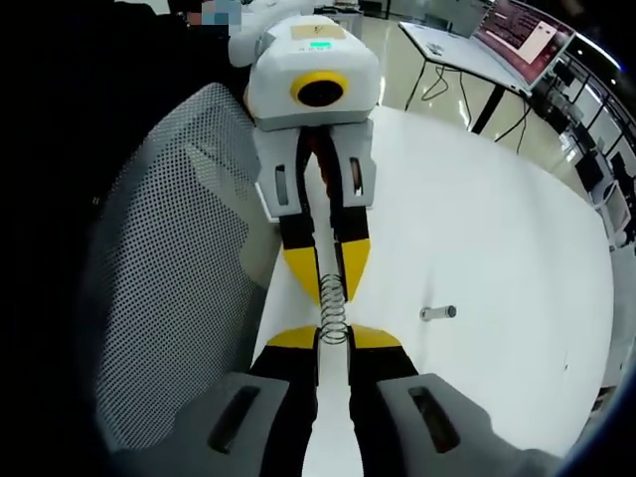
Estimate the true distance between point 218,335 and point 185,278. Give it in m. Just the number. 0.078
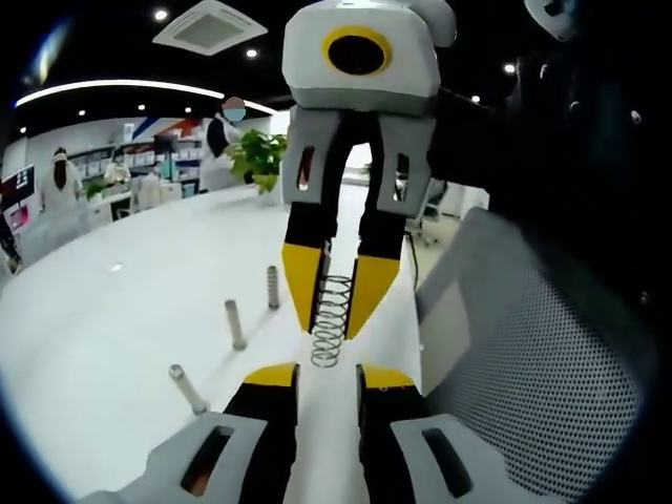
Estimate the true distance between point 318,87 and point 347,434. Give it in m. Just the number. 0.231
